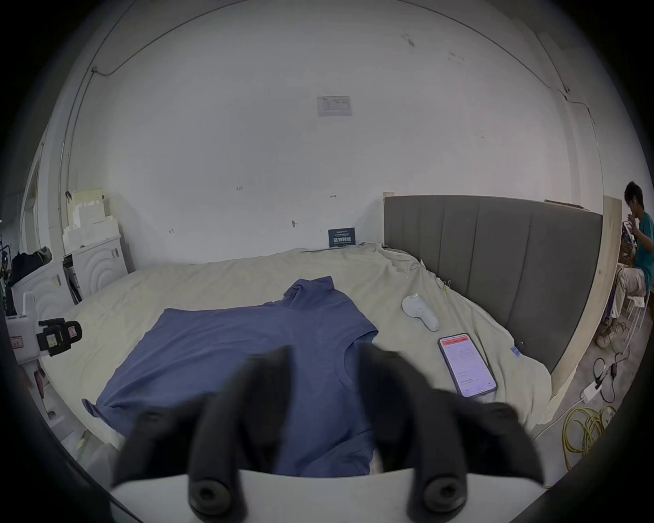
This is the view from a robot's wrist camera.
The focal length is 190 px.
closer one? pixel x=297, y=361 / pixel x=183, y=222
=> pixel x=297, y=361
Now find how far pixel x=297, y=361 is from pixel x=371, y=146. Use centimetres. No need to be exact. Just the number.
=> 126
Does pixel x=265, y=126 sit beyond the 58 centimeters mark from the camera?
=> Yes
